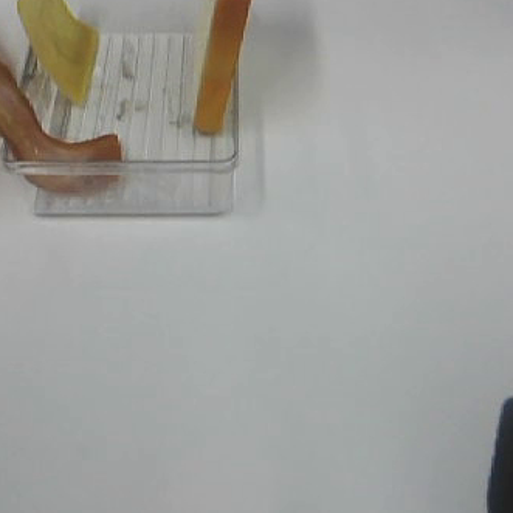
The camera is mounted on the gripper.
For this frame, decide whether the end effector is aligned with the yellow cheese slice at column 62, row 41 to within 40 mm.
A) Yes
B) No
B)
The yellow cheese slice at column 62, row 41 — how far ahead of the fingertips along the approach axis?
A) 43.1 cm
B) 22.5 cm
A)
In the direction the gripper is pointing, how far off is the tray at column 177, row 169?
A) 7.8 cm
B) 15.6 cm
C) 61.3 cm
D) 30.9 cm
D)
